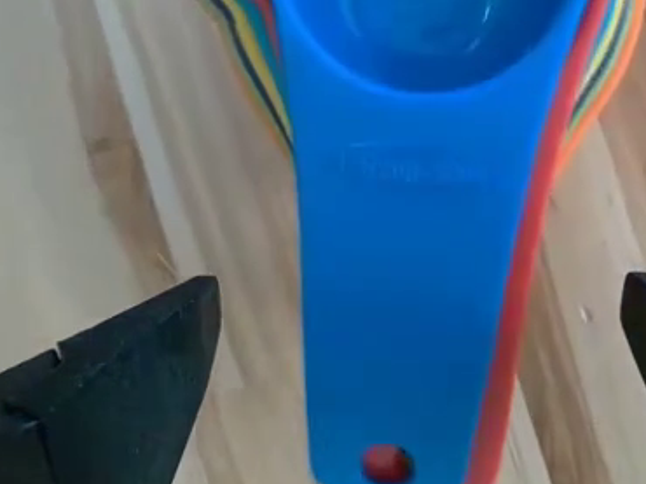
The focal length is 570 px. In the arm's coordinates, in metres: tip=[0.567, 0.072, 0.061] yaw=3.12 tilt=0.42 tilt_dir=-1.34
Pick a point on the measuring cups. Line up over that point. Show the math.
Measuring cups: pixel (423, 147)
Spot straight below the gripper: (428, 296)
Error right in the image ≈ -0.001 m
Error up in the image ≈ 0.026 m
Image right, in the arm's axes = (cos(yaw), sin(yaw)) = (cos(3.12), sin(3.12)) = (-1.000, 0.022)
Image up, in the arm's axes = (-sin(yaw), cos(yaw)) = (-0.022, -1.000)
Move = error right × image right + error up × image up = -0.001 × (-1.000, 0.022) + 0.026 × (-0.022, -1.000) = (0.000, -0.026) m
Target = tip + move = (0.567, 0.072) + (0.000, -0.026) = (0.567, 0.046) m
Distance to move = √(0.000² + (-0.026)²) = 0.026 m
Lined up before moving (within 0.02 m)? 0.026 ≥ 0.02, so no
